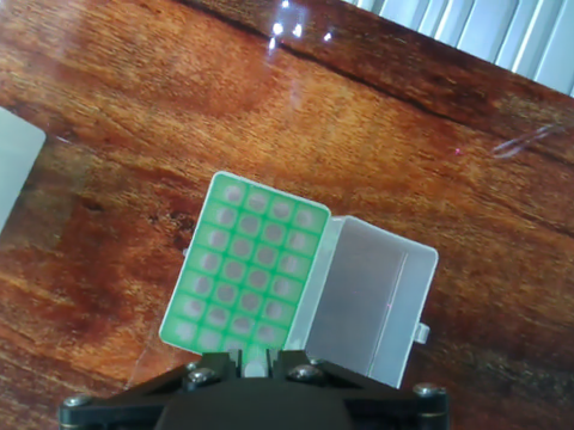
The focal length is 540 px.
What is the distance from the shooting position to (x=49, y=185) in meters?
0.49

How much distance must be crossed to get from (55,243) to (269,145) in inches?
8.58

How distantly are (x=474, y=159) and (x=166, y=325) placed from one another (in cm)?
32.4

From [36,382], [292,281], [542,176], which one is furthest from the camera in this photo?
[542,176]

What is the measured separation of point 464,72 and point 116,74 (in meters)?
0.33

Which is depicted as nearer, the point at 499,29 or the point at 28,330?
the point at 28,330

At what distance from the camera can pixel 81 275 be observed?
492 millimetres

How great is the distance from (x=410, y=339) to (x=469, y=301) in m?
0.11

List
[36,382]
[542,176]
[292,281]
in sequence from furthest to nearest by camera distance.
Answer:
[542,176]
[36,382]
[292,281]

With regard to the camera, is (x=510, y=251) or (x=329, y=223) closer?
(x=329, y=223)

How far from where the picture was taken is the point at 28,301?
48.8 cm

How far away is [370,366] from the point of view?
1.564ft

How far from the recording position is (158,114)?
1.640 ft

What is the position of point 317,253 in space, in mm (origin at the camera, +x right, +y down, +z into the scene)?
(21, 27, 372)

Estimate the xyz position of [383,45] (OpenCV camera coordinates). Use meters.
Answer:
(0.091, -0.160, 0.514)

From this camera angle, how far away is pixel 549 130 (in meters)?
0.52

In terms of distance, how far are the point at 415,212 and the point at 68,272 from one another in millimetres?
327

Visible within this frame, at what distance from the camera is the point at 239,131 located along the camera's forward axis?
1.652 feet

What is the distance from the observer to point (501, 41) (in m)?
0.52

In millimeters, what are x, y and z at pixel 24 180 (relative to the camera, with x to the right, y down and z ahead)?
(-242, -31, 490)

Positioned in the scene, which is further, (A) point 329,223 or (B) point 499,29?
(B) point 499,29

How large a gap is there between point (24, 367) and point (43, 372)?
18 mm

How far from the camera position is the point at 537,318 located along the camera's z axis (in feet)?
1.69
